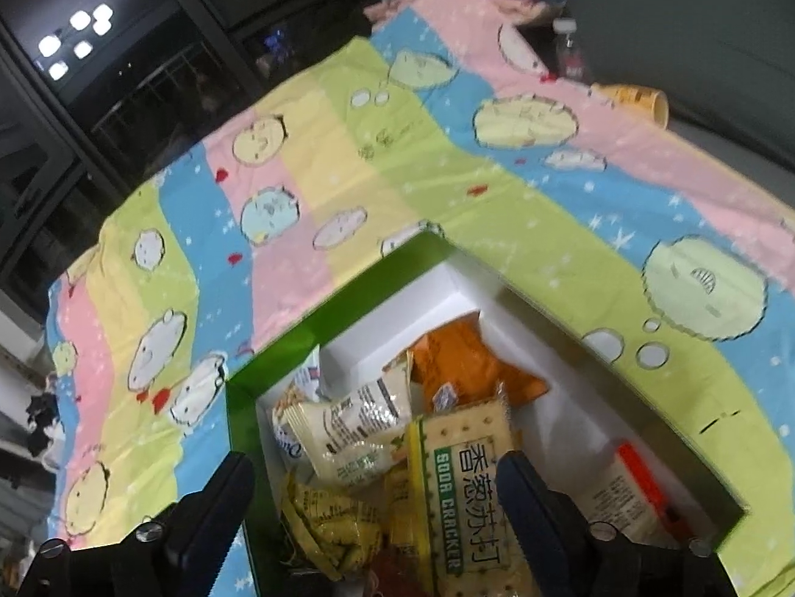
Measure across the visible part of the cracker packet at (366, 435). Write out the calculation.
Real span ~ 5.3 cm
Edge pixels: (349, 395), (383, 474)
Span in the image = sqrt((383 - 349)**2 + (474 - 395)**2) = 86 px
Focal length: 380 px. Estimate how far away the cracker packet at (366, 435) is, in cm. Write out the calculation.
Distance = focal length * real span / span in the image = 380 * 5.3 / 86 = 23.4 cm
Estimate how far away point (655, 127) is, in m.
0.332
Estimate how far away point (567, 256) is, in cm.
28.3
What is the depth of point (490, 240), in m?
0.335
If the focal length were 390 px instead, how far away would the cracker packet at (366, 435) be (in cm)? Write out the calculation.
Distance = focal length * real span / span in the image = 390 * 5.3 / 86 = 24.0 cm
